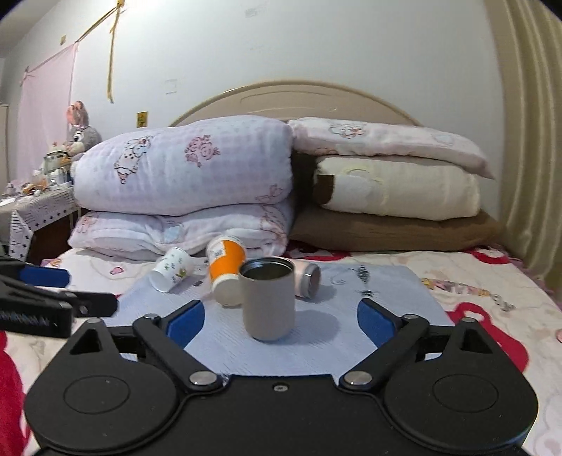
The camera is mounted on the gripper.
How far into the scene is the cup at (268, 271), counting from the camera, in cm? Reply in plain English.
In camera coordinates, the cup at (268, 271) has a depth of 36.4 centimeters.

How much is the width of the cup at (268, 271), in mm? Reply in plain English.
In reality, the cup at (268, 271) is 68 millimeters wide.

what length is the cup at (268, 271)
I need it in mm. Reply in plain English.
The longest side of the cup at (268, 271) is approximately 117 millimeters.

